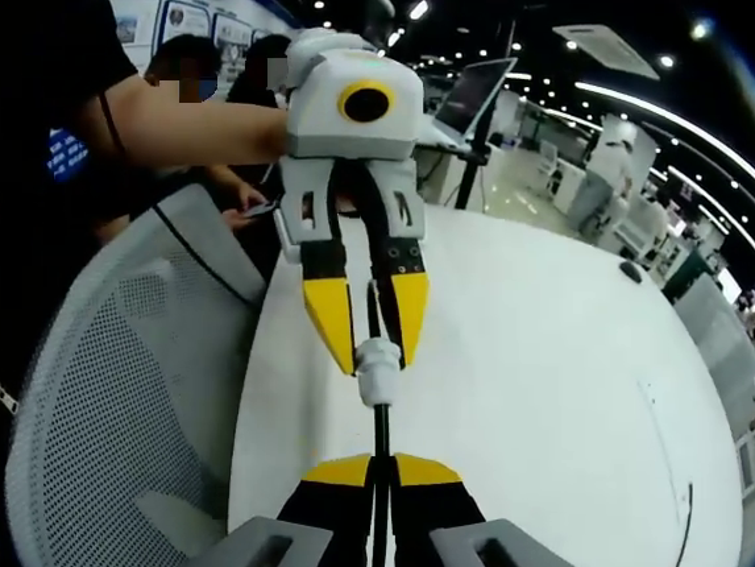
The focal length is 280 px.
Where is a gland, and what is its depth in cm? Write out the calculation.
Location: (376, 363)
Opposite edges: (378, 338), (378, 404)
Size in pixels = 404 − 338 = 66 px
Actual size ≈ 3.0 cm
Distance = focal length × actual size ÷ size in pixels = 280 × 3.0 ÷ 66 = 12.7 cm
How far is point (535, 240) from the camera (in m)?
0.560
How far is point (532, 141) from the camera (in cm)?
404.8
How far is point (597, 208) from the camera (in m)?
2.497
